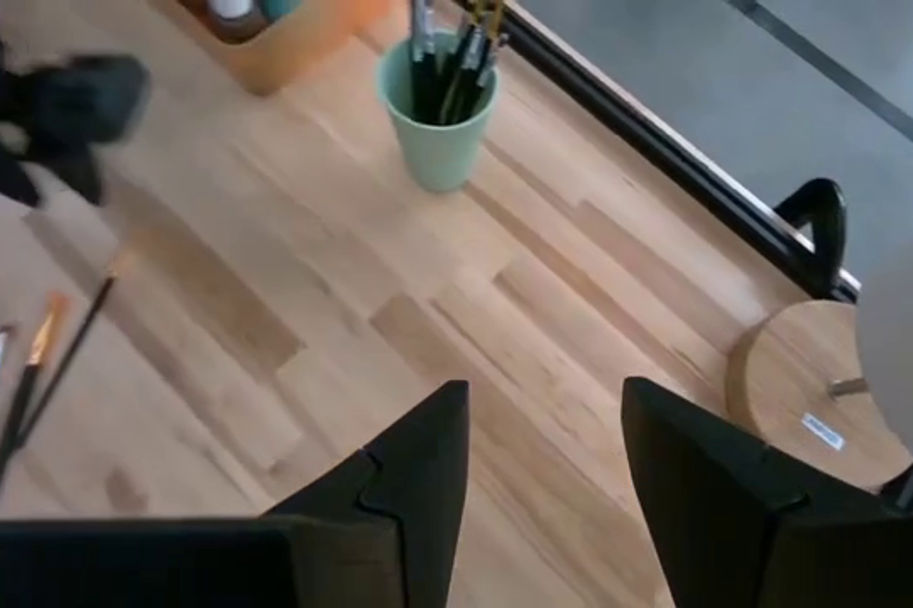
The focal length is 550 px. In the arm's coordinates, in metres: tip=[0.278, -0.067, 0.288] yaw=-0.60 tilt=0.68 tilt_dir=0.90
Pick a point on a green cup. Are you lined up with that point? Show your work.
Green cup: pixel (442, 149)
Spot straight below the gripper: (492, 462)
Gap right in the picture ≈ -0.040 m
Gap up in the picture ≈ 0.210 m
Picture right, in the arm's axes = (cos(yaw), sin(yaw)) = (cos(-0.60), sin(-0.60)) = (0.825, -0.565)
Picture up, in the arm's axes = (-sin(yaw), cos(yaw)) = (0.565, 0.825)
Move = gap right · picture right + gap up · picture up = -0.040 · (0.825, -0.565) + 0.210 · (0.565, 0.825) = (0.086, 0.196) m
New position = tip + move = (0.278, -0.067) + (0.086, 0.196) = (0.364, 0.129) m
Distance to move = √(0.086² + 0.196²) = 0.214 m
Lined up (within 0.02 m)? 0.214 ≥ 0.02, so no
